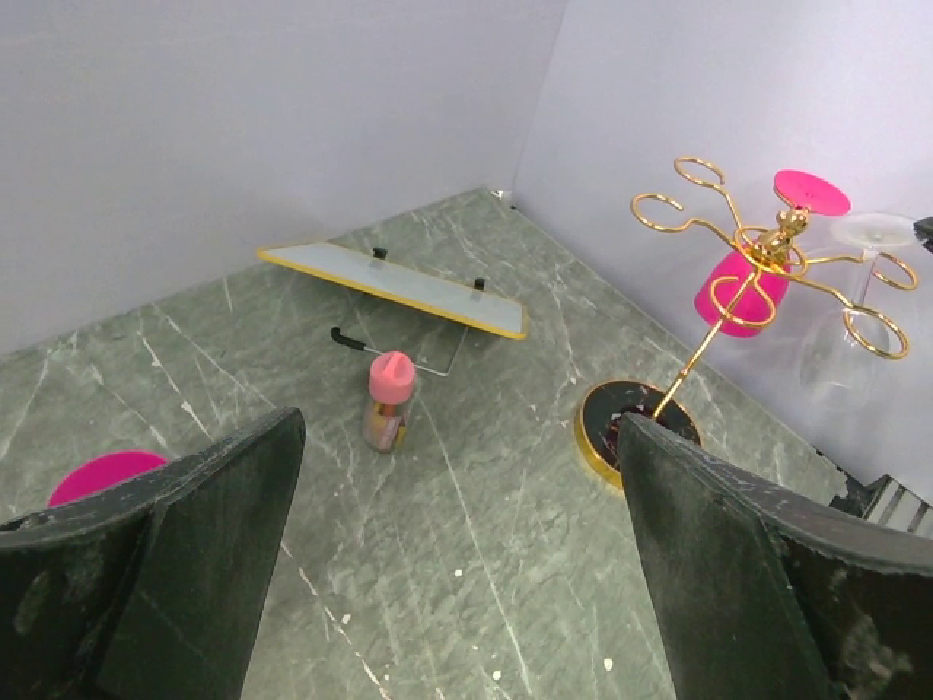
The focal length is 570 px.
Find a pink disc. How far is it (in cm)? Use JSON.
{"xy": [802, 188], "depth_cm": 54.6}
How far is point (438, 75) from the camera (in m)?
0.745
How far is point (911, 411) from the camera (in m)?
0.681
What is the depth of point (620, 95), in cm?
79.1
